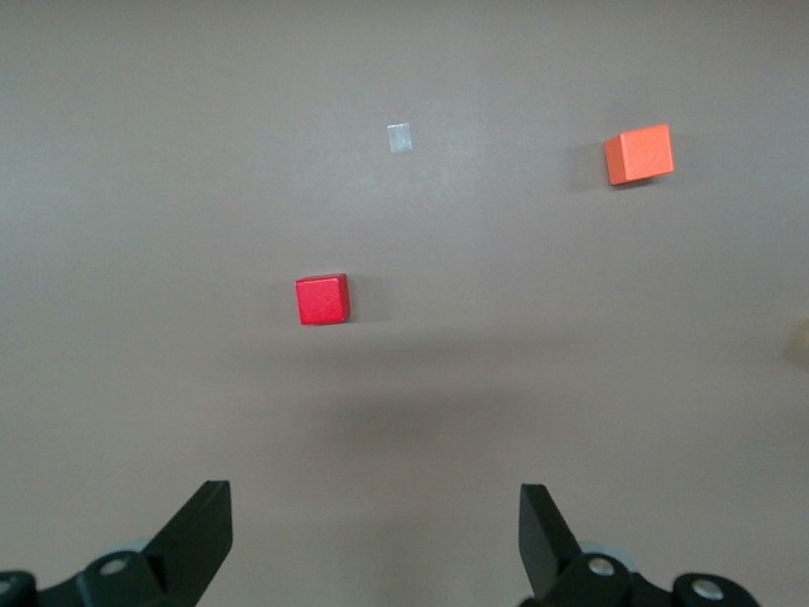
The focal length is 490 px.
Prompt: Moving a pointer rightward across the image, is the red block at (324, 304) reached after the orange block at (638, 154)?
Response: no

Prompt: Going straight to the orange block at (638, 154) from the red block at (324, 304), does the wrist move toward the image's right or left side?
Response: right

